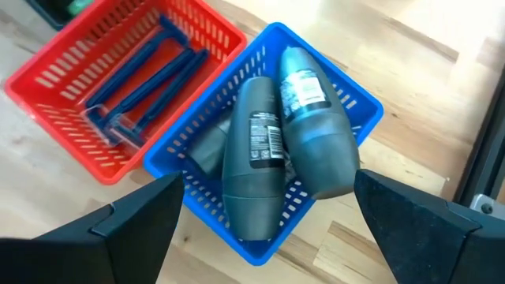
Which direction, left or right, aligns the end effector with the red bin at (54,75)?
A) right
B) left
B) left
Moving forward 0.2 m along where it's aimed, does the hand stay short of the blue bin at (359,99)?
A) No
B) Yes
A) No
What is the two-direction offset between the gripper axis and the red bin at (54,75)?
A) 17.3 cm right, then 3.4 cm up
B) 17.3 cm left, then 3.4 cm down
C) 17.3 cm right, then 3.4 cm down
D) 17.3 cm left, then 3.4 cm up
D) 17.3 cm left, then 3.4 cm up
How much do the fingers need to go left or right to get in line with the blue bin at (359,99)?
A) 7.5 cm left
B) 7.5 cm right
B) 7.5 cm right
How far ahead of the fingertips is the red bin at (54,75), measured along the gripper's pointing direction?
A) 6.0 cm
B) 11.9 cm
B) 11.9 cm
